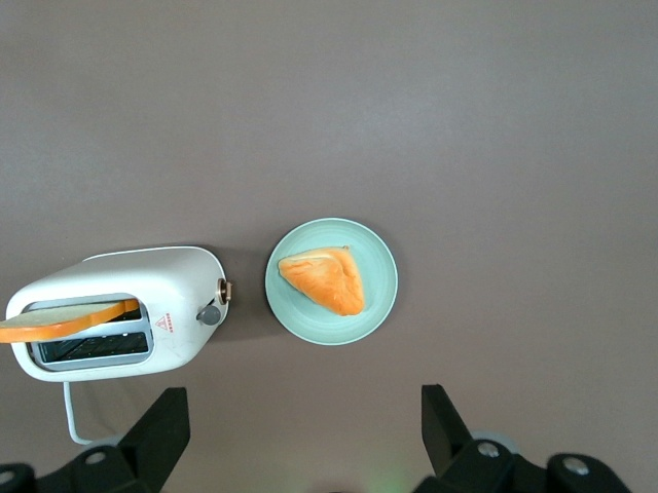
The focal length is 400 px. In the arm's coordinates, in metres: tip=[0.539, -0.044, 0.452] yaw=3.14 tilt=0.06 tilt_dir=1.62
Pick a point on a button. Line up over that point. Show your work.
Button: pixel (211, 315)
Spot straight below the gripper: (327, 226)
Error right in the picture ≈ -0.139 m
Error up in the picture ≈ -0.086 m
Picture right, in the arm's axes = (cos(yaw), sin(yaw)) = (cos(3.14), sin(3.14)) = (-1.000, 0.002)
Picture up, in the arm's axes = (-sin(yaw), cos(yaw)) = (-0.002, -1.000)
Move = error right * picture right + error up * picture up = -0.139 * (-1.000, 0.002) + (-0.086) * (-0.002, -1.000) = (0.139, 0.086) m
Goal = tip + move = (0.539, -0.044) + (0.139, 0.086) = (0.678, 0.042) m
Distance to move = sqrt(0.139^2 + 0.086^2) = 0.163 m
Already lined up (within 0.02 m)? 0.163 >= 0.02, so no
